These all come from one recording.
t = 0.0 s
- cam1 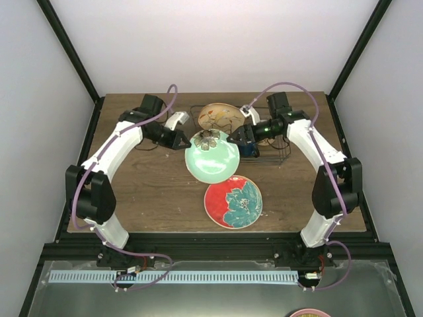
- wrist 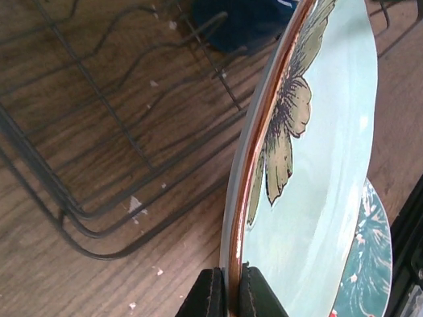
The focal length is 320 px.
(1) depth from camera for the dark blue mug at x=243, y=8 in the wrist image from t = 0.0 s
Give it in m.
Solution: 0.260
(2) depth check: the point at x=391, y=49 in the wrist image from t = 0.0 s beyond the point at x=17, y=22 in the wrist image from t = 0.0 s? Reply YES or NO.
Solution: YES
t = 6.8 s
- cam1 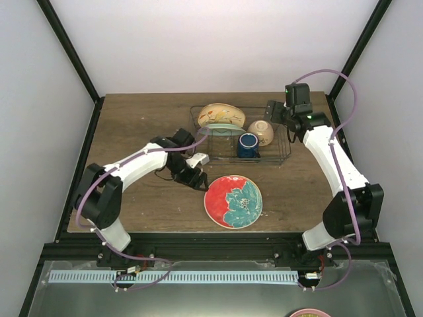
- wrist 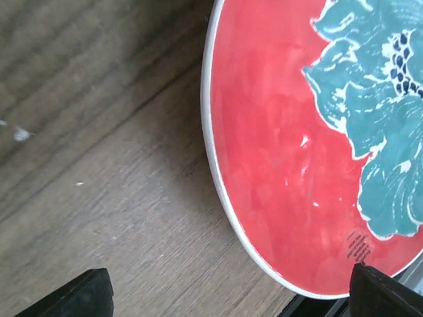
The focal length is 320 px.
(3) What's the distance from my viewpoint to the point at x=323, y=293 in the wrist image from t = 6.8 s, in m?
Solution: 0.158
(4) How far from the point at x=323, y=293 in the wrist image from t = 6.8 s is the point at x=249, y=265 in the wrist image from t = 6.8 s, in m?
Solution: 0.054
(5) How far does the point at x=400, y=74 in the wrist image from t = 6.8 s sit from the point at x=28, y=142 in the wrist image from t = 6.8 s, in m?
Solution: 0.207
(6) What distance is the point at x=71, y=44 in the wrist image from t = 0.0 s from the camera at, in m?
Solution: 0.259
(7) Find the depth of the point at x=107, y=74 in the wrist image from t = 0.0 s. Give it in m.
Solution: 0.269
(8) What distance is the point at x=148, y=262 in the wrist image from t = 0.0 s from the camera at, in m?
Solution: 0.264
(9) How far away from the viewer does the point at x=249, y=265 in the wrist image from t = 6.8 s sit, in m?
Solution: 0.201
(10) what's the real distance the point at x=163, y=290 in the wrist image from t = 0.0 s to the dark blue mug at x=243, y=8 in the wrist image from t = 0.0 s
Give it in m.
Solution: 0.245
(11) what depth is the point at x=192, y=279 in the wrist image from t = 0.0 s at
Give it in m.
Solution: 0.280
